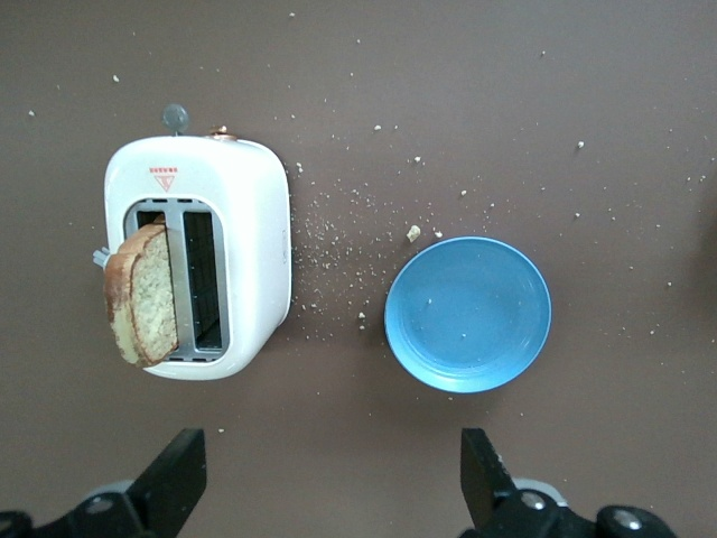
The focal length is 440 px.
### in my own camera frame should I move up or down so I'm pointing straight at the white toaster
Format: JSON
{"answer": "up"}

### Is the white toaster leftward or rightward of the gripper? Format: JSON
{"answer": "left"}

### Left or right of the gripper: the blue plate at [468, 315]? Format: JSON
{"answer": "right"}

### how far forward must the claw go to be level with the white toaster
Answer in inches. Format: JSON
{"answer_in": 8.9}

